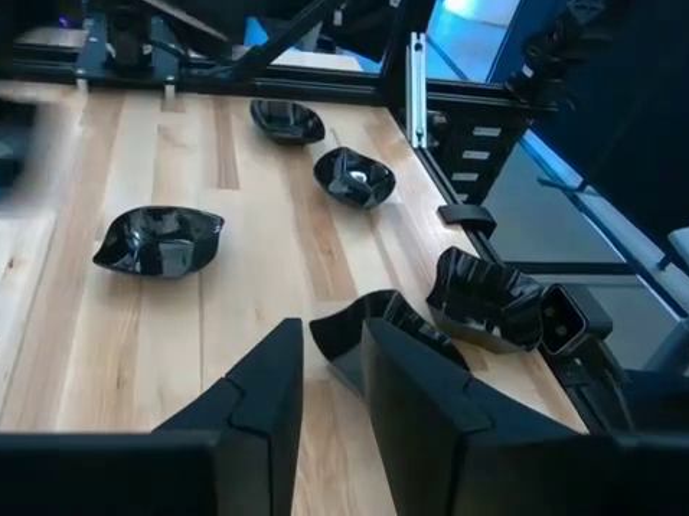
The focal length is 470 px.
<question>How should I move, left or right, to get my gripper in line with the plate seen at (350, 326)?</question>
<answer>right</answer>
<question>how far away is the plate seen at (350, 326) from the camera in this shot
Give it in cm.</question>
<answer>34.7 centimeters</answer>
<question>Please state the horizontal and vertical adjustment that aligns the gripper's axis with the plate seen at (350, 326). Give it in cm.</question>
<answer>3.2 centimeters to the right / 10.9 centimeters down</answer>
